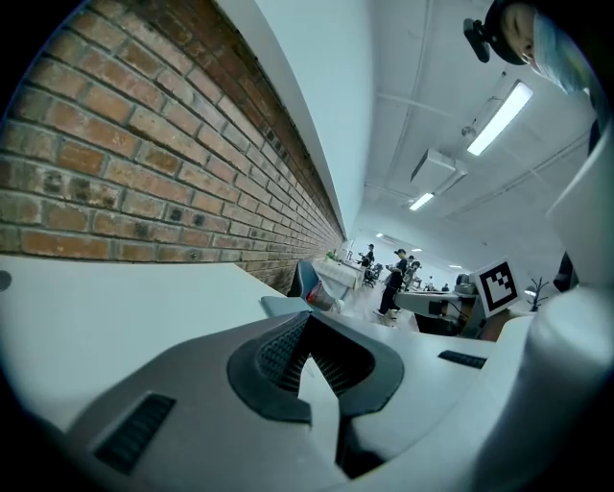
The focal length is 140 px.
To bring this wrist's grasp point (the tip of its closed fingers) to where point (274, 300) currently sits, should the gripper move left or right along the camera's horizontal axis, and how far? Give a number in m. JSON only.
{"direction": "left", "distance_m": 0.108}

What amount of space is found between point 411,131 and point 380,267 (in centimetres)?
424.6

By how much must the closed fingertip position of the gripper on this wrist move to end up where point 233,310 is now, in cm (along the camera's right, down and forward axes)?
(-18.8, 11.5, 20.1)

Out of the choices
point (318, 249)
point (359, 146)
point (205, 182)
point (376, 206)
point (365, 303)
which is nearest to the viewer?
point (205, 182)

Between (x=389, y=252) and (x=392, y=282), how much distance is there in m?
2.043

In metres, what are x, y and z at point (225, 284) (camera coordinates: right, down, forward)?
(-0.256, 0.136, 0.411)

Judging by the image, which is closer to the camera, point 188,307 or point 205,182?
point 188,307

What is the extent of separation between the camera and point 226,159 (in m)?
0.405

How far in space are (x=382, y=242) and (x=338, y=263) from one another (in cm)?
314.2

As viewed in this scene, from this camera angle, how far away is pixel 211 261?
497mm

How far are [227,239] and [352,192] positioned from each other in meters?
1.987

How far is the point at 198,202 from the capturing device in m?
0.375

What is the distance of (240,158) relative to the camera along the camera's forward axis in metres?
0.450

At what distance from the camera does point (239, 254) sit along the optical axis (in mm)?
634

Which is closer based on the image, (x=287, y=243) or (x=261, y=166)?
(x=261, y=166)

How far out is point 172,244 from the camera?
0.336 metres

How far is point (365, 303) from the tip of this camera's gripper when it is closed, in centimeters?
408.5

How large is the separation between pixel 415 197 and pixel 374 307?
3230mm

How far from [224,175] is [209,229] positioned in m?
0.191

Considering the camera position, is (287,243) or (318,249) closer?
(287,243)

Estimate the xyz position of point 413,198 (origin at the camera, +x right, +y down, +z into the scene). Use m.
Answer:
(2.901, -1.179, 3.369)

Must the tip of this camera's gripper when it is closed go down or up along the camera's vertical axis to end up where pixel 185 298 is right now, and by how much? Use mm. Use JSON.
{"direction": "down", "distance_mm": 77}

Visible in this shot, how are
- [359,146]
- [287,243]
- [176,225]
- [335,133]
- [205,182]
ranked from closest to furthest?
[176,225] → [205,182] → [335,133] → [287,243] → [359,146]

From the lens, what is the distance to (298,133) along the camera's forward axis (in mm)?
670

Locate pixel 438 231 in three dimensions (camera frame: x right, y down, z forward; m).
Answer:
(4.290, -0.342, 3.798)

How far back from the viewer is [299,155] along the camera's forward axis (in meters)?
0.774

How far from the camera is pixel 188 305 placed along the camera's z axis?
25.0 cm
